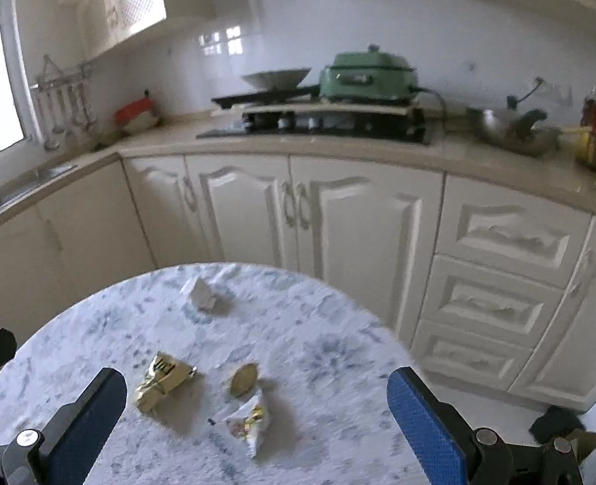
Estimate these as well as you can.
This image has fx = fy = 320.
- What depth would a depth sensor at the camera report for the gold wrapper at (162, 378)?
- 10.3 in
- Compare the crumpled white paper at (203, 296) with the white-and-yellow wrapper at (249, 424): which one is closer to the camera?
- the white-and-yellow wrapper
- Checking: how far is point (320, 214) from my camera right now?
- 33.4 in
